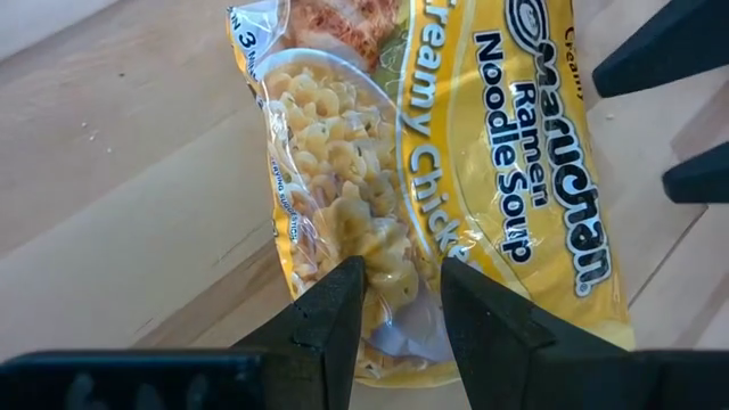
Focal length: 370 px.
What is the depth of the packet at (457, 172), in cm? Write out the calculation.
Real size ≈ 8.8 cm
Edge pixels: (274, 206), (589, 148)
Apparent size = √((589 - 274)² + (206 - 148)²) = 320 px
Depth = focal length × real size / apparent size = 370 × 8.8 / 320 = 10.2 cm
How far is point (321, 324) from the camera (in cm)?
6.7
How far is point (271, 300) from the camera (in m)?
0.107
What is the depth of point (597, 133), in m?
0.139
